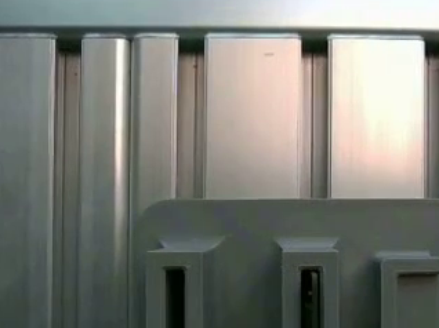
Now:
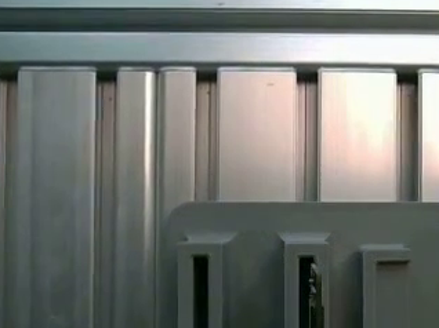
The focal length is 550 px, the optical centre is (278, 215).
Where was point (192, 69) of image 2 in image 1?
[174, 36]
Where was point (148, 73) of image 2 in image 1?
[119, 41]
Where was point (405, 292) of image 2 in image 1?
[437, 313]
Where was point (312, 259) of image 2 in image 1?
[316, 271]
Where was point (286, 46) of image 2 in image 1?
[288, 7]
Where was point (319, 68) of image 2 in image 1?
[329, 34]
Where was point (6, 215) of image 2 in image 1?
out of view
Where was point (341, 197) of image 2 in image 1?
[355, 194]
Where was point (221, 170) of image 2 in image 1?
[208, 160]
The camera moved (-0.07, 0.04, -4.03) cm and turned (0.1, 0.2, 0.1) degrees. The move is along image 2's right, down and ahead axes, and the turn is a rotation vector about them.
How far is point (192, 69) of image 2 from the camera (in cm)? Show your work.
Match in image 1: (174, 36)
Lens distortion: small
Corrected for the turn = (174, 36) rotated by (-0.1, -0.2, -0.1) degrees = (172, 37)
Shift in y = 37 - 69 = -32 px
Pixels from centre = 37 - 215 = -178 px
Depth = (focal length * move down - pixels from centre * move ahead) / shift = (550 * 0.04 - (-178) * (-4.03)) / (-32) = (22 - 717.34) / (-32) = -695.34 / (-32) = 21.7 cm
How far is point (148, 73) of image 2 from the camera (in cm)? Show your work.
Match in image 1: (119, 41)
Lens distortion: small
Corrected for the turn = (119, 41) rotated by (-0.1, -0.2, -0.1) degrees = (117, 42)
Shift in x = 117 - 148 = -31 px
Pixels from centre = 117 - 278 = -161 px
Depth = (focal length * move right - pixels from centre * move ahead) / shift = (550 * (-0.07) - (-161) * (-4.03)) / (-31) = (-38.5 - 648.83) / (-31) = -687.33 / (-31) = 22.2 cm
